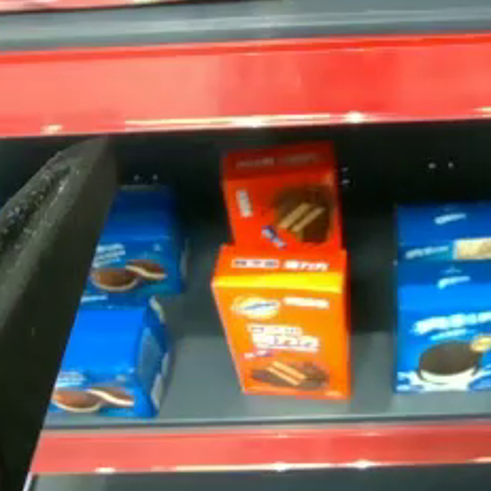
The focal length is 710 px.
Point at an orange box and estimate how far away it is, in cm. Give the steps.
Pixel: (283, 305)
Endpoints: (224, 323), (345, 323)
Apparent size = 345 − 224 = 121 px
Actual size ≈ 9.9 cm
Distance from the camera = focal length × actual size / apparent size = 710 × 9.9 / 121 = 58.1 cm
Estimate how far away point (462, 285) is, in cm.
57.7
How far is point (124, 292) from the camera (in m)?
0.733
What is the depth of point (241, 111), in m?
0.342
